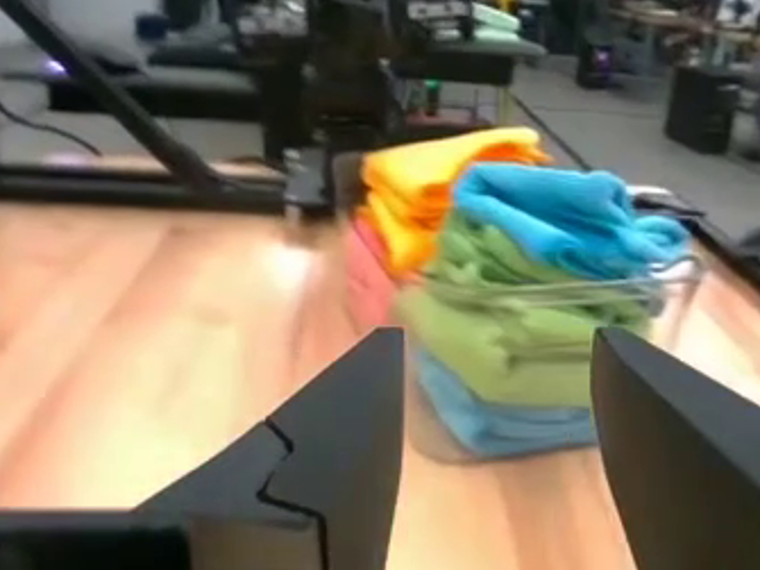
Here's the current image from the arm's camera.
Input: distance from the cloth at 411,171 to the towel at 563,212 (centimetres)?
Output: 12.7 cm.
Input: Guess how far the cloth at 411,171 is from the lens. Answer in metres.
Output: 0.490 m.
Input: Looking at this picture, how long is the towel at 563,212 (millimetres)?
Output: 129 mm.
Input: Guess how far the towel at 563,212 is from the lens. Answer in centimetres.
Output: 40.1 cm.
